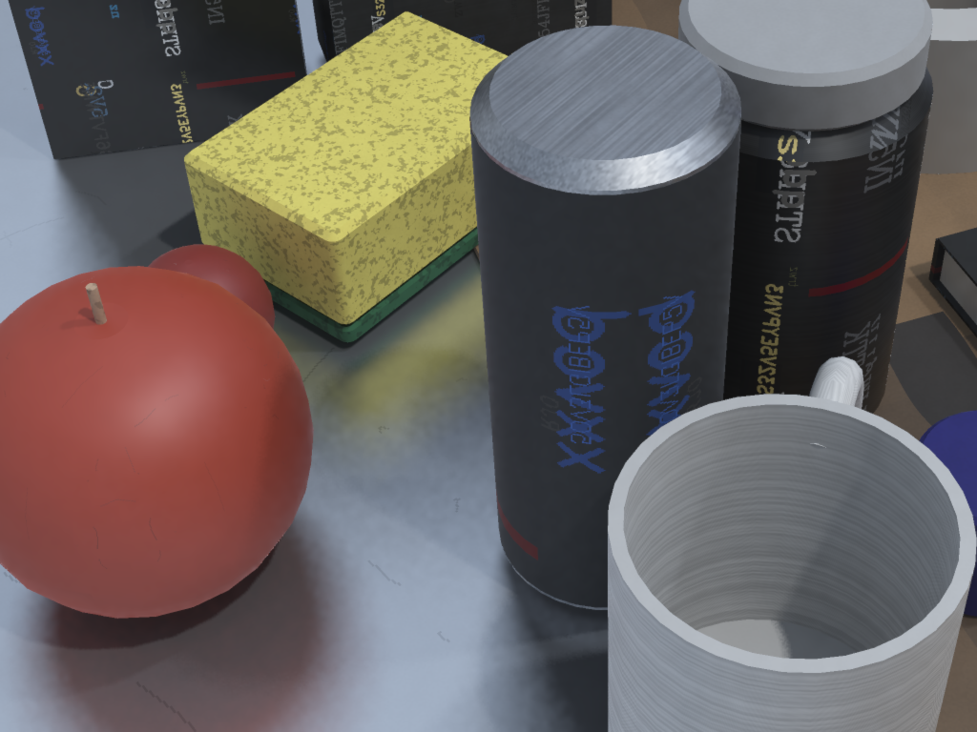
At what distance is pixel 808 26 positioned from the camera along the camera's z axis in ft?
1.206

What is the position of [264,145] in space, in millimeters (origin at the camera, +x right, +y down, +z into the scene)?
(-63, -63, 477)

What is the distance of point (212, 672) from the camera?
0.400 meters

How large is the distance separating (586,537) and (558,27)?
236 millimetres

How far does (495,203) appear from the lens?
1.075ft

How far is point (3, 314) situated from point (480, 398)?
147 millimetres

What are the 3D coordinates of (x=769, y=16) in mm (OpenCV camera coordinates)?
(62, -77, 371)

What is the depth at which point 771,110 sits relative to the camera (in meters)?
0.361

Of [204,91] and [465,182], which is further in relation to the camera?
[204,91]

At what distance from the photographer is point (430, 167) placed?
468mm

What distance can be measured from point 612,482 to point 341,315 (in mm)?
127

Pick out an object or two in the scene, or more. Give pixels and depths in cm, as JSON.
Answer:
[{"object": "mug", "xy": [784, 570], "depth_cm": 38.1}, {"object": "jar", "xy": [819, 180], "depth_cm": 36.9}]

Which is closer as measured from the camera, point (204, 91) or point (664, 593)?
point (664, 593)

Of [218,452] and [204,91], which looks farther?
[204,91]

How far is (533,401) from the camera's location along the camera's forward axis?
35.7cm

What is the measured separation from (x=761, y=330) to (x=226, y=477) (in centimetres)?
13.1

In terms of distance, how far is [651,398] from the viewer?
0.351m

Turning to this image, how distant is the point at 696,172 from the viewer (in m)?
0.315
